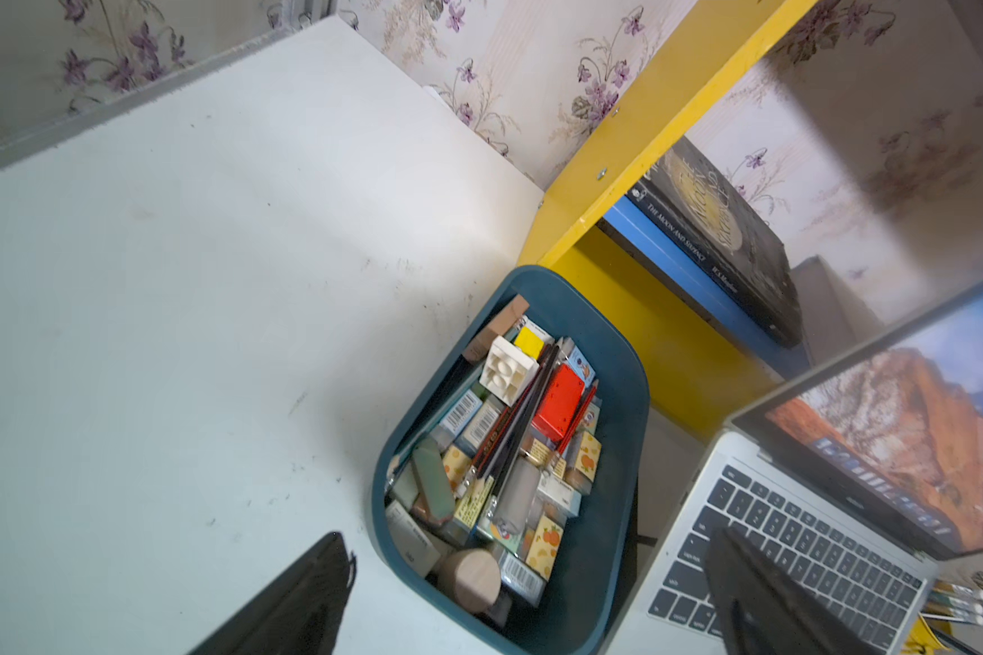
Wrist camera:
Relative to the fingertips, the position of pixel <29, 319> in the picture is higher.
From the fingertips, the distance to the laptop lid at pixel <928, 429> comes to 26 cm.
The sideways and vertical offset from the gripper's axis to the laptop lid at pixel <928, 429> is 23 cm to the right and 6 cm down.
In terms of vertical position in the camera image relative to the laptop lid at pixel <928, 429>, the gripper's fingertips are further down.
